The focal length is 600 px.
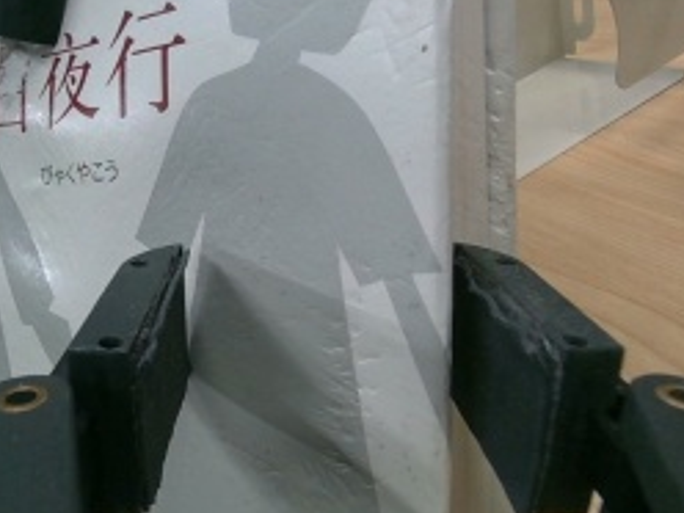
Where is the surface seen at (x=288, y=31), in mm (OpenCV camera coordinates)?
(-9, -36, 95)

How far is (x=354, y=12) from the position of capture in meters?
0.090

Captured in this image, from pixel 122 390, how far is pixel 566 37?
398mm

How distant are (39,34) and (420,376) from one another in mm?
111

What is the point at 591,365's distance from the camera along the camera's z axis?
0.072 metres

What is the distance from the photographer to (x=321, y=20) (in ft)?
0.304

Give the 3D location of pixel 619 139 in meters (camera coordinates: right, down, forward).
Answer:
(0.134, -0.057, 0.311)

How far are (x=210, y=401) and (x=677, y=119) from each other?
292mm

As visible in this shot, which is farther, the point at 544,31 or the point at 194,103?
the point at 544,31

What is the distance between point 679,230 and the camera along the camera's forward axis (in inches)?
9.68

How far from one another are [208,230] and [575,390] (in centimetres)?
6.2

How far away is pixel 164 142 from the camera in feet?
0.371

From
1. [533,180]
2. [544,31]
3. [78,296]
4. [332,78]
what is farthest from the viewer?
[544,31]

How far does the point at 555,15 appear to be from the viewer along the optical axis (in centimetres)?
38.5

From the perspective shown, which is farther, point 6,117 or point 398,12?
point 6,117

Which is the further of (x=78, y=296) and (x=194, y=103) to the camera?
(x=78, y=296)

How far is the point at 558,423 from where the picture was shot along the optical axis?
0.073 metres

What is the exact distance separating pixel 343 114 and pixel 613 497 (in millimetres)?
61

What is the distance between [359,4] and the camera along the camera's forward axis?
90mm

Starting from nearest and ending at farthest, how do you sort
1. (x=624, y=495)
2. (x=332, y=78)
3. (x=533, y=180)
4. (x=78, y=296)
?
1. (x=624, y=495)
2. (x=332, y=78)
3. (x=78, y=296)
4. (x=533, y=180)

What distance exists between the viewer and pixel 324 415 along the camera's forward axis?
9.0 centimetres

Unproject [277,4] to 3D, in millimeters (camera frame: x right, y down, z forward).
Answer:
(-11, -41, 96)
